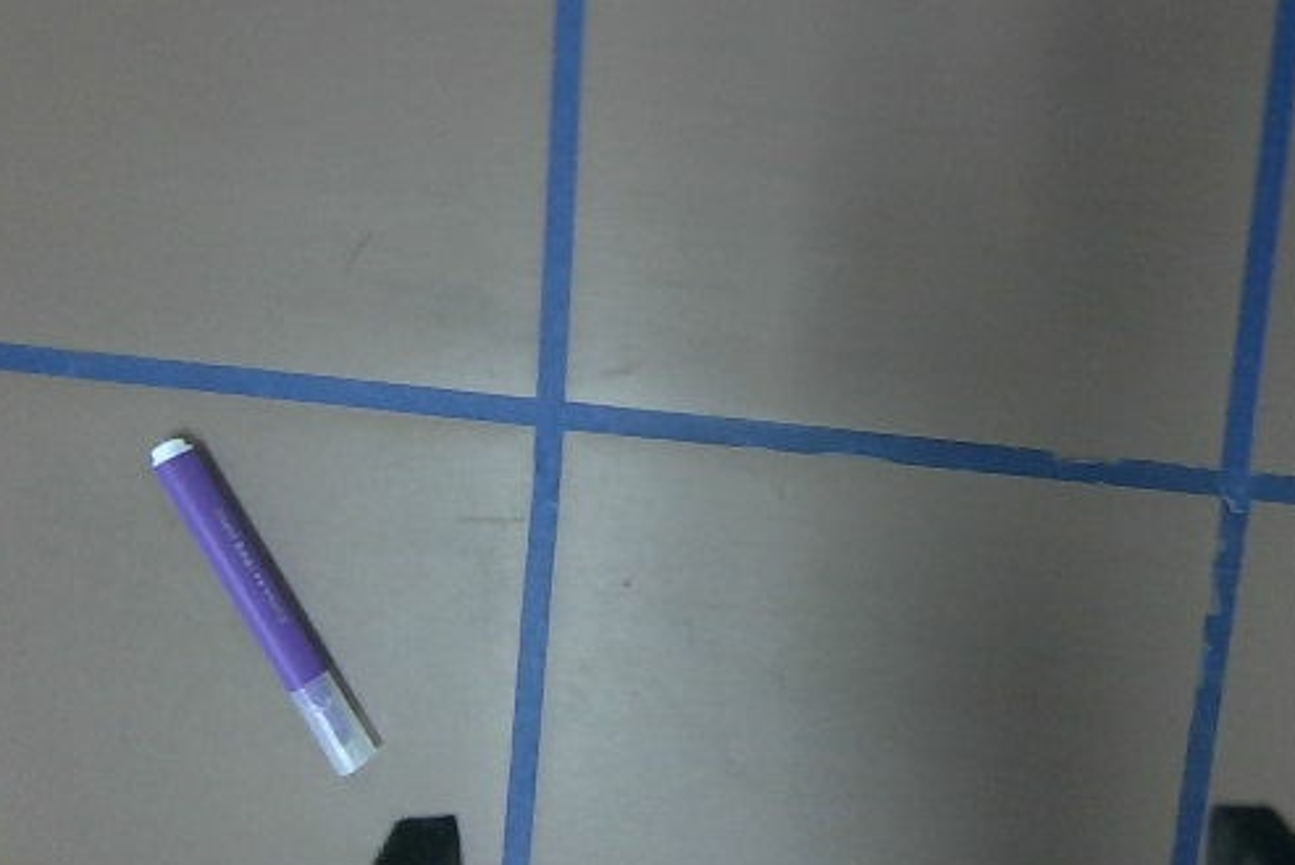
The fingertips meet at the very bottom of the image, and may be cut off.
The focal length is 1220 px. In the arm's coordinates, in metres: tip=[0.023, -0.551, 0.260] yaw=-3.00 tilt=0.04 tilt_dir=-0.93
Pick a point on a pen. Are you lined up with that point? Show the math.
Pen: at (208, 506)
Spot straight below the gripper: (788, 501)
Error right in the picture ≈ -0.203 m
Error up in the picture ≈ 0.005 m
Picture right, in the arm's axes = (cos(yaw), sin(yaw)) = (cos(-3.00), sin(-3.00)) = (-0.990, -0.141)
Picture up, in the arm's axes = (-sin(yaw), cos(yaw)) = (0.141, -0.990)
Move = error right * picture right + error up * picture up = -0.203 * (-0.990, -0.141) + 0.005 * (0.141, -0.990) = (0.202, 0.024) m
Goal = tip + move = (0.023, -0.551) + (0.202, 0.024) = (0.225, -0.527) m
Length of the move = sqrt(0.202^2 + 0.024^2) = 0.203 m
Lined up (within 0.02 m)? 0.203 >= 0.02, so no
